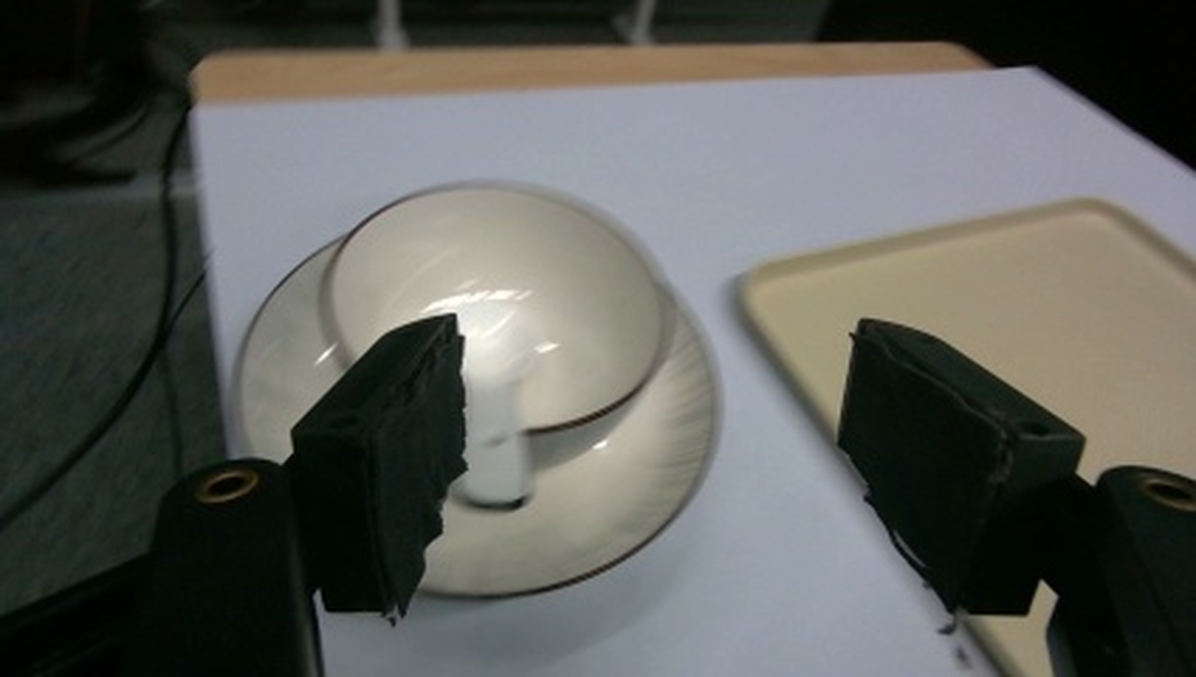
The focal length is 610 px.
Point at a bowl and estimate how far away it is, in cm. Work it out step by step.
Pixel: (503, 255)
Endpoints: (472, 368), (543, 189)
Span in the image = sqrt((543 - 472)^2 + (368 - 189)^2) = 193 px
Actual span ≈ 7.7 cm
Distance from the camera = focal length * actual span / span in the image = 610 * 7.7 / 193 = 24.3 cm
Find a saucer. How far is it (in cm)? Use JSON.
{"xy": [613, 495], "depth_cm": 23.3}
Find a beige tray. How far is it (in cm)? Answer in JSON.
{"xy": [1047, 289], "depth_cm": 39.8}
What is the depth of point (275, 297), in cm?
24.1
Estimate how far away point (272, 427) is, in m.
0.216
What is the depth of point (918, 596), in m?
0.243
